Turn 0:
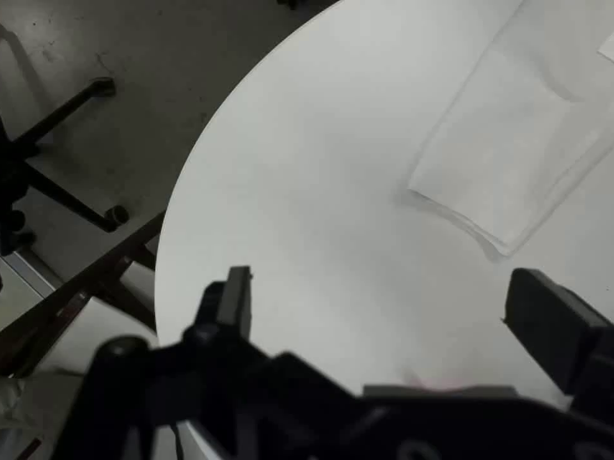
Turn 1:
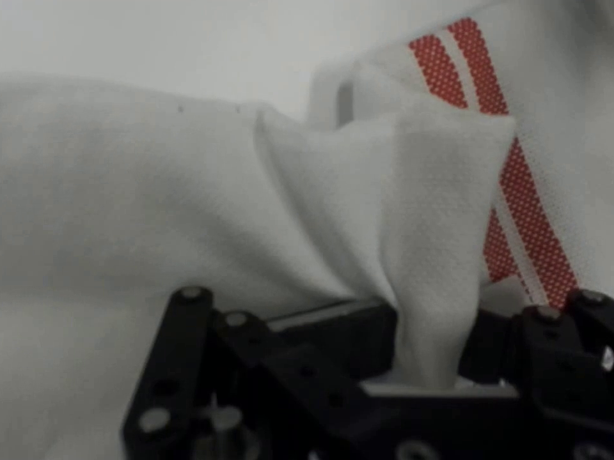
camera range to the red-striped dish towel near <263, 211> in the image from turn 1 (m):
0.144
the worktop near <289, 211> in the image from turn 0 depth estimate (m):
0.568
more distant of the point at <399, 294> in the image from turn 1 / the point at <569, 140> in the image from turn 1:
point at <569, 140> in the image from turn 1
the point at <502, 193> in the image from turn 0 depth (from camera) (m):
0.502
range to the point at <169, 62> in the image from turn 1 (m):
0.150
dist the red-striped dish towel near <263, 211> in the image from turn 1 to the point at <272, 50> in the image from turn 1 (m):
0.054
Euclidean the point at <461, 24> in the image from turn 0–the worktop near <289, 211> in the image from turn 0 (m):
0.268
